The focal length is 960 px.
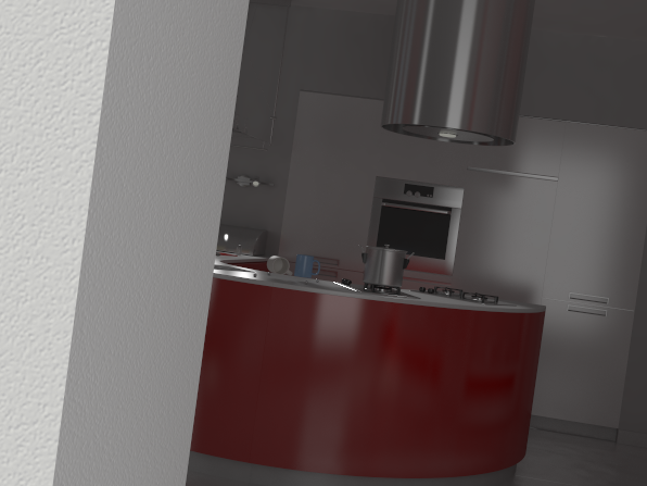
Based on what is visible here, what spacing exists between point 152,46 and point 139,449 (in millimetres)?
341

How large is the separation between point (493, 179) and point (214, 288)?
271 cm

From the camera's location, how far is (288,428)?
4.14 metres

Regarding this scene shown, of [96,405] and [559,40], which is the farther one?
[559,40]

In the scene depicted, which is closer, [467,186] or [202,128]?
[202,128]

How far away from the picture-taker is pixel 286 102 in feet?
21.7

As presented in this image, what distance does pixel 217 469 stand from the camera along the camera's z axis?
4.24 meters

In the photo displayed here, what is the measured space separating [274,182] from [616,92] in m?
2.35

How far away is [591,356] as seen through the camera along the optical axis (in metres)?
6.19

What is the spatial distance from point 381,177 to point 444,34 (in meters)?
2.28

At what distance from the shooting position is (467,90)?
167 inches

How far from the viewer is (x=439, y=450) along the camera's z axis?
429cm

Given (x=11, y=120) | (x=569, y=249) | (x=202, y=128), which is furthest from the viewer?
(x=569, y=249)

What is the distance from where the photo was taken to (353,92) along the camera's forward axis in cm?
652

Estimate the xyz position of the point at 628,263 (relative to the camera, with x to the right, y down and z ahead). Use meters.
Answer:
(1.97, 0.13, 6.15)

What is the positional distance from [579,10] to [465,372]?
2.49 metres

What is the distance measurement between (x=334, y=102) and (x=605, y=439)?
2.87 meters

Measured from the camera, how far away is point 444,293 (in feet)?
15.8

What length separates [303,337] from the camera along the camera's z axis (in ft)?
13.5

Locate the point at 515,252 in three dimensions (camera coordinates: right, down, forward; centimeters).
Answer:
(126, 6, 630)

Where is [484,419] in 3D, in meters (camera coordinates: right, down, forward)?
(0.75, 0.82, 4.45)

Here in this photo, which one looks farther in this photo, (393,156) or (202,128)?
(393,156)

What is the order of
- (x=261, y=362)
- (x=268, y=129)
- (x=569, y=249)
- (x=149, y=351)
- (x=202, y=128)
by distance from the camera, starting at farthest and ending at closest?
(x=268, y=129)
(x=569, y=249)
(x=261, y=362)
(x=202, y=128)
(x=149, y=351)
